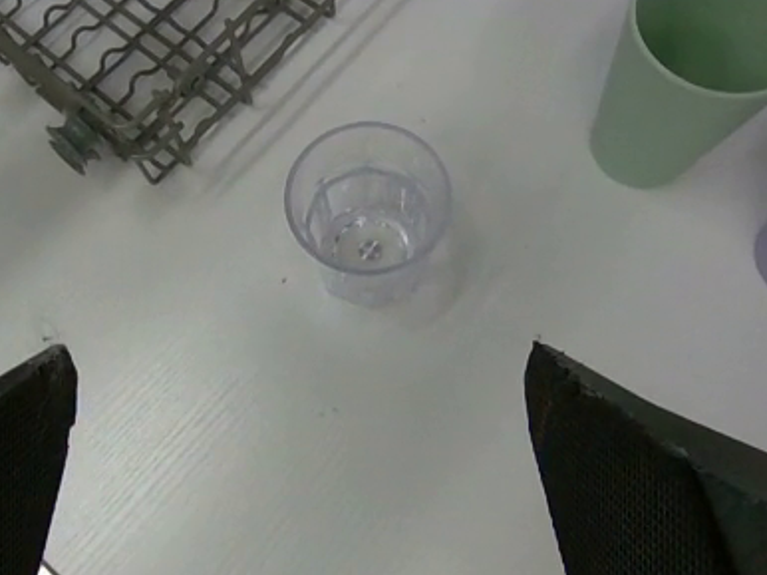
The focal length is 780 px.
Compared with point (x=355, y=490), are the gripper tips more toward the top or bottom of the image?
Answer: top
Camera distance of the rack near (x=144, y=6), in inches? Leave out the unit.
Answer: 21.2
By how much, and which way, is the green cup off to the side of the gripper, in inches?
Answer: right 8.8
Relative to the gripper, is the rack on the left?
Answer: yep
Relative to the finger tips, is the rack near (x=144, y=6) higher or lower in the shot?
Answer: higher
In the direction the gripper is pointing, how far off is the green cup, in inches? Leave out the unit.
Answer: 10.8
